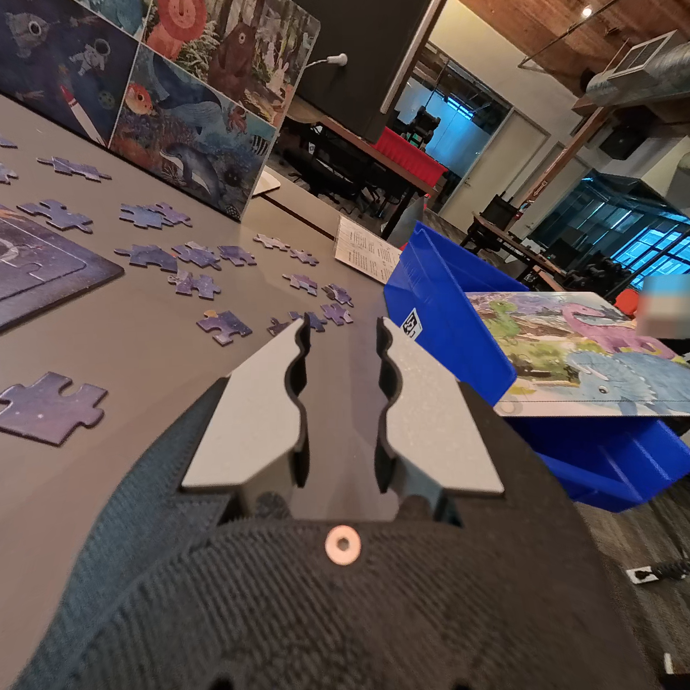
- farther of the blue bin at (448, 317) and the printed sheet at (367, 254): the printed sheet
- lens-to-dinosaur picture board at (578, 354) distance: 1.0 ft
- distance from camera to pixel (637, 43): 11.9 ft
